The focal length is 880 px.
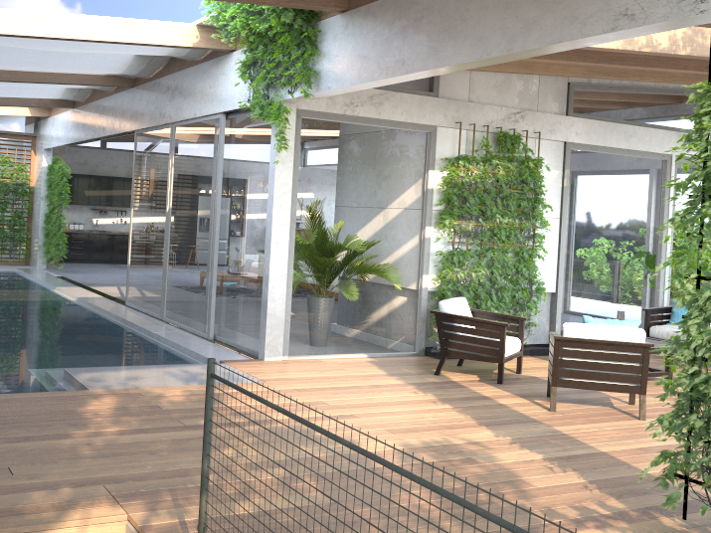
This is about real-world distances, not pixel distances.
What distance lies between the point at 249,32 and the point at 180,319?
4.02 m

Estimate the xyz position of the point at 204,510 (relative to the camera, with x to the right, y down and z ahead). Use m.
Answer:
(-0.64, 1.02, 3.75)

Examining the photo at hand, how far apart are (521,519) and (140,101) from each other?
1032 cm

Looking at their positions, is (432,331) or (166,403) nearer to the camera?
(166,403)

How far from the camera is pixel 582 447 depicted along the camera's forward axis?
6367mm

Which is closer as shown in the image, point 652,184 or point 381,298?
point 381,298

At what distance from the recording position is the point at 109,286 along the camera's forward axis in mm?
16654

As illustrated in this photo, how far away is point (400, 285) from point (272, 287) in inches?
63.9

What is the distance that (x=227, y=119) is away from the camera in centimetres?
1055

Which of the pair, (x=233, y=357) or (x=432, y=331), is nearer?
(x=233, y=357)

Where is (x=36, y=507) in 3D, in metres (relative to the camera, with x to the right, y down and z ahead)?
(-1.60, 1.20, 4.45)

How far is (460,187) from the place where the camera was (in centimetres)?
1015

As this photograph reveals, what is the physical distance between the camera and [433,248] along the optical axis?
403 inches

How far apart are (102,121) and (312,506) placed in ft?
39.4

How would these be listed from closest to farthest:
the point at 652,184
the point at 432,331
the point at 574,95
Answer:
the point at 432,331 → the point at 574,95 → the point at 652,184

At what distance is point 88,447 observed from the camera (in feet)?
18.3

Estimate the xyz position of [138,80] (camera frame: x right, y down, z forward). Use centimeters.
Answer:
(-338, -291, 1357)

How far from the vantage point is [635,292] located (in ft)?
39.4

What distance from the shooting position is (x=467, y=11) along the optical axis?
6330 mm

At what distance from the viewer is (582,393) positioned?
8.49 meters

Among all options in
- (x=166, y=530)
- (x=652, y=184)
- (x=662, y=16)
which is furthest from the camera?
(x=652, y=184)

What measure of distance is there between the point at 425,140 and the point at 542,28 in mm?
4471

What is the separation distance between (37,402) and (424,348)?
15.7ft
